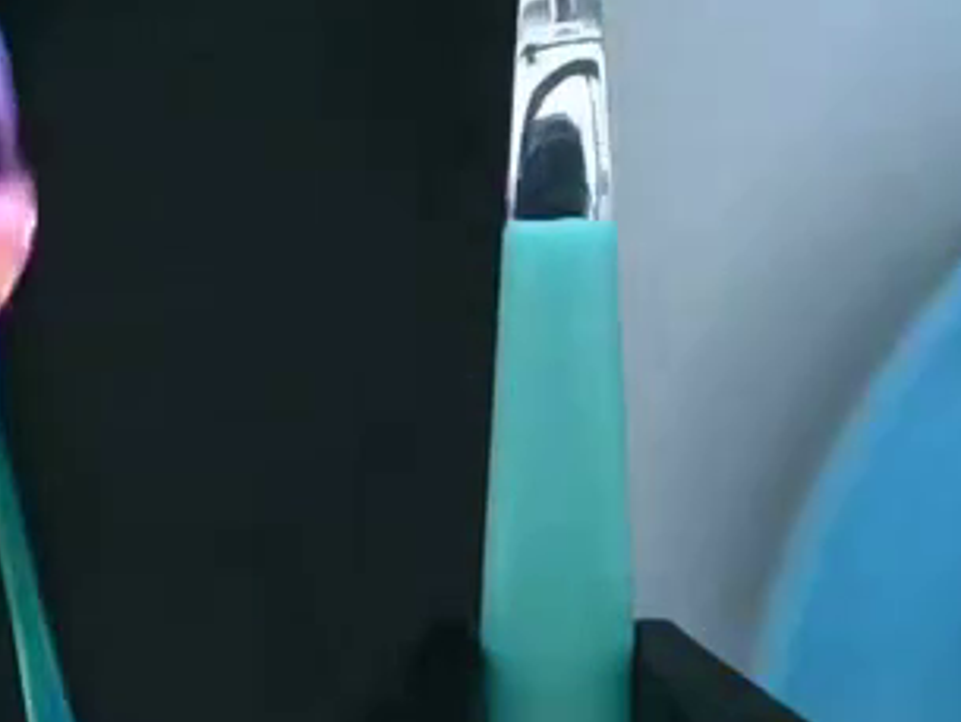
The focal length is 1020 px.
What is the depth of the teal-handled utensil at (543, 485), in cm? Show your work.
Physical size ≈ 1.3 cm
Endpoints: (489, 485), (625, 485)
Size in pixels = 625 − 489 = 136 px
Distance = focal length × physical size / size in pixels = 1020 × 1.3 / 136 = 9.8 cm
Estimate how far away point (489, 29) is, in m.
0.185
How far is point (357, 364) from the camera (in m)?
0.203
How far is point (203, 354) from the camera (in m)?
0.201
